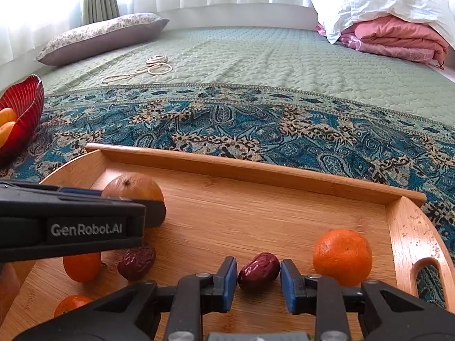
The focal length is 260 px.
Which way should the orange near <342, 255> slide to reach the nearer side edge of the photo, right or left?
right
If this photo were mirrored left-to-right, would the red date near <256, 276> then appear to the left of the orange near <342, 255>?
no
